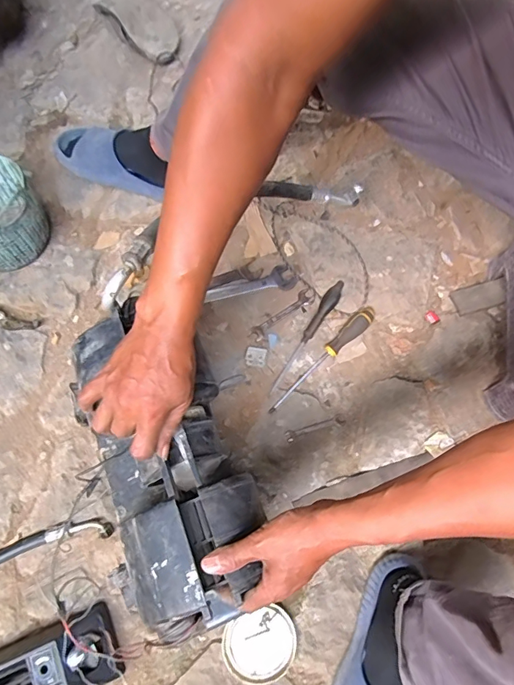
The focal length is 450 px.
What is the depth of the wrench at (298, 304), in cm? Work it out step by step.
Edge pixels: (255, 336), (314, 291)
Real span parallel to the image plane ≈ 13.7 cm
Span in the image = √((314 − 255)² + (336 − 291)²) = 74 px
Distance = focal length × real span ÷ span in the image = 450 × 13.7 ÷ 74 = 83.3 cm
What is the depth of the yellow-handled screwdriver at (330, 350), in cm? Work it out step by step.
Edge pixels: (269, 412), (372, 309)
Real span parallel to the image plane ≈ 25.4 cm
Span in the image = √((372 − 269)² + (412 − 309)²) = 146 px
Distance = focal length × real span ÷ span in the image = 450 × 25.4 ÷ 146 = 78.3 cm
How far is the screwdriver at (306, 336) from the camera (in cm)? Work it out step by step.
Edge pixels: (343, 282), (270, 392)
Real span parallel to the image plane ≈ 23.5 cm
Span in the image = √((343 − 270)² + (392 − 282)²) = 132 px
Distance = focal length × real span ÷ span in the image = 450 × 23.5 ÷ 132 = 80.1 cm
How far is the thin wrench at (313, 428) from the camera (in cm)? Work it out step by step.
Edge pixels: (285, 438), (340, 418)
Real span parallel to the image plane ≈ 9.9 cm
Span in the image = √((340 − 285)² + (438 − 418)²) = 59 px
Distance = focal length × real span ÷ span in the image = 450 × 9.9 ÷ 59 = 75.5 cm
